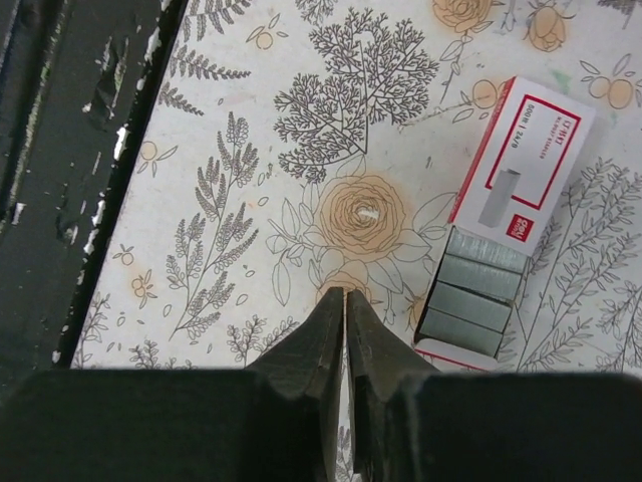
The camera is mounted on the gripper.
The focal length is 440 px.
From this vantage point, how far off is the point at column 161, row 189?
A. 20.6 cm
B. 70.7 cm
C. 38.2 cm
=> A.
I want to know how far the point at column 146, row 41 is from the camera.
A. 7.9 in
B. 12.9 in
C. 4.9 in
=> A.
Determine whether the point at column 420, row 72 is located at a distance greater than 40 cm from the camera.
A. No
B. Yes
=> A.
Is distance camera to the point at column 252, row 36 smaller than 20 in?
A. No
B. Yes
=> B.
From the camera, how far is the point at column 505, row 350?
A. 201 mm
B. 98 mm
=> A.
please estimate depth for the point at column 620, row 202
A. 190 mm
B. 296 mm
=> A.
